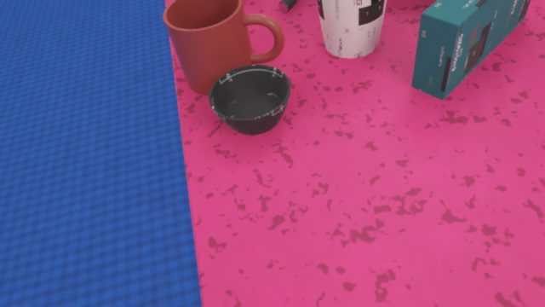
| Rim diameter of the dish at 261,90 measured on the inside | 2.8 inches |
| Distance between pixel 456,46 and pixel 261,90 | 6.9 inches |
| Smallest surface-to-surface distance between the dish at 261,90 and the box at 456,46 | 4.4 inches |
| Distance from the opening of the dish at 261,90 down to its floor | 0.9 inches |
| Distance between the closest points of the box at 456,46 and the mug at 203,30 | 4.8 inches |
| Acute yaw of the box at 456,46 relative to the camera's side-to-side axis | 45° |
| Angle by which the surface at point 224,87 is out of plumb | 18° |
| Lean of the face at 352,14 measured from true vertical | 5° |
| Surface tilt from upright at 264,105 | 90° |
